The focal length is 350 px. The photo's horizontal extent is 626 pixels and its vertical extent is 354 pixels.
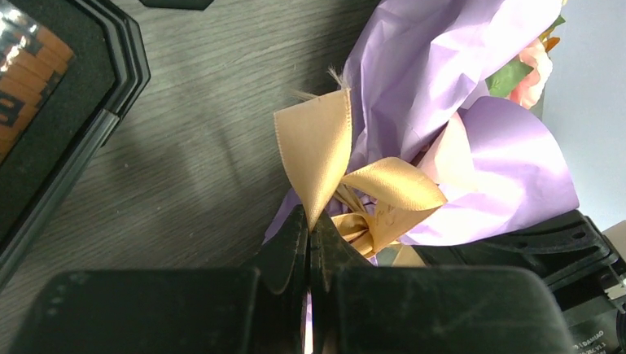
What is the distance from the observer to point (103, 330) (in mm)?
31

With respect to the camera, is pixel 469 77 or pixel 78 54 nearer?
pixel 78 54

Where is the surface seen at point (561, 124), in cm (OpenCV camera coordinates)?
(41.1, -8.8, 57.4)

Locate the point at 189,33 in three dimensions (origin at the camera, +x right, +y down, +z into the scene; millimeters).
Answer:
(-58, -67, 163)

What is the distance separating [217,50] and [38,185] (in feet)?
0.347

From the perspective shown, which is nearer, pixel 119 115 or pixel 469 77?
pixel 119 115

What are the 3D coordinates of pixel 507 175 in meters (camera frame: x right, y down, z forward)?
(0.120, -0.001, 0.215)

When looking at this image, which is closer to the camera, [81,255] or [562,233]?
[81,255]

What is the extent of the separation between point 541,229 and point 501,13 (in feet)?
0.483

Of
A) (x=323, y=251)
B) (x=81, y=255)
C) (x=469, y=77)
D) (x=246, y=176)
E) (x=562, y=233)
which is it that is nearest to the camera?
(x=323, y=251)

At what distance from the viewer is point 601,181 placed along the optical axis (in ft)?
1.880

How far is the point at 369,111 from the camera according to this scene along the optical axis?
19.1cm

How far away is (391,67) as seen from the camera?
18.6cm

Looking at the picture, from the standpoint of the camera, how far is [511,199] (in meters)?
0.223

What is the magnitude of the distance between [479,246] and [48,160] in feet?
0.799

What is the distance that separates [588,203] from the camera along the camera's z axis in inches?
23.79

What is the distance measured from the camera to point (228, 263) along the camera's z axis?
0.668ft

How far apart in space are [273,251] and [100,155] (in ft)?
0.328

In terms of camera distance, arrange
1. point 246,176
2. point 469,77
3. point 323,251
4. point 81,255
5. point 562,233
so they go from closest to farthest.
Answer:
point 323,251
point 81,255
point 469,77
point 246,176
point 562,233

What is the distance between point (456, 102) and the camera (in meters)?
0.173

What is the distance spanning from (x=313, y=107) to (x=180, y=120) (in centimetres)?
7.9

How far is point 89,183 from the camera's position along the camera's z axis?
148 millimetres

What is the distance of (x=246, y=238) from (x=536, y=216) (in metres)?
0.192
